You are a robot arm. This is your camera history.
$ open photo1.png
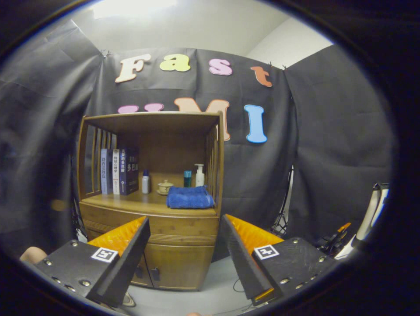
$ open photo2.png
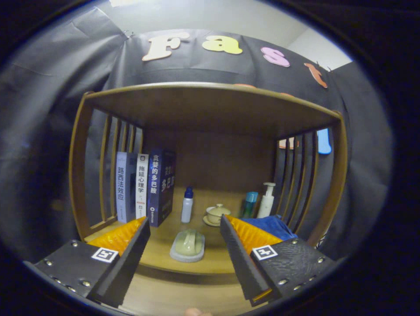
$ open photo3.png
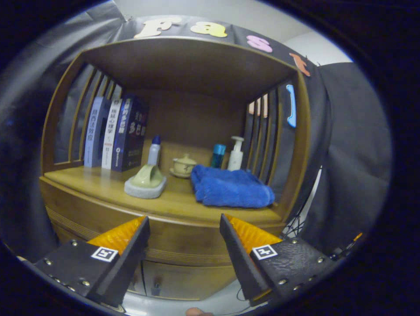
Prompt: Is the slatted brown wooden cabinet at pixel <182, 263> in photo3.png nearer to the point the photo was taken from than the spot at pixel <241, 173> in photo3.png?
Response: Yes

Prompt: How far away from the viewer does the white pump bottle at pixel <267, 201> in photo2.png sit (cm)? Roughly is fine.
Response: Looks like 46 cm.

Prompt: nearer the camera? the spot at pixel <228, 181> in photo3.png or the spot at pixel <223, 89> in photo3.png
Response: The spot at pixel <228, 181> in photo3.png, it seems.

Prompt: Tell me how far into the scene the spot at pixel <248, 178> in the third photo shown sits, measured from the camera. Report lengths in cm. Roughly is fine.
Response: 37 cm, roughly.

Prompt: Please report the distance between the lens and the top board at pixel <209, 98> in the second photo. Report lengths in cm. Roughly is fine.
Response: That's 25 cm.

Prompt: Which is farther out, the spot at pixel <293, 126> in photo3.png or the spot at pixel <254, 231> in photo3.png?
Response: Probably the spot at pixel <293, 126> in photo3.png.

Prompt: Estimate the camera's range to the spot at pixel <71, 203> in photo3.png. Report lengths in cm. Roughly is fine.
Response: Roughly 16 cm from the viewpoint.

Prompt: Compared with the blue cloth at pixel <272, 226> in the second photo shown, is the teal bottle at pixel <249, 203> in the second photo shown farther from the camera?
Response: Yes

